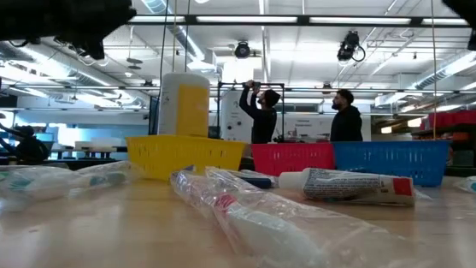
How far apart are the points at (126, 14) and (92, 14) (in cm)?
5.2
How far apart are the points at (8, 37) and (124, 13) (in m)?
0.148
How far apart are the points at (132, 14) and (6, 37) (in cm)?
15.9
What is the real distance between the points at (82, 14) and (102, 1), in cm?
3.3
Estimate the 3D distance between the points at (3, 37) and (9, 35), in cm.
0.8
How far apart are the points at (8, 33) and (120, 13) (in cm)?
13.9
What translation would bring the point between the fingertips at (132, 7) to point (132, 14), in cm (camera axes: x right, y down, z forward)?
-0.6, 0.6, 0.9
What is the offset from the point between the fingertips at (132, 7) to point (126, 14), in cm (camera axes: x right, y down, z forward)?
-1.4, 0.7, 0.8
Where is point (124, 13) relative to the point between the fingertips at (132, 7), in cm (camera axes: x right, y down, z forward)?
-1.6, 0.6, 0.8
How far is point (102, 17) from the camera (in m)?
0.414
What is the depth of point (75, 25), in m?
0.405
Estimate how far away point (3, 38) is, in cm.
37.2
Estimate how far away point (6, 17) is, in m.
0.352
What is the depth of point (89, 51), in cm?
44.1
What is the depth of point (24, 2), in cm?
35.5
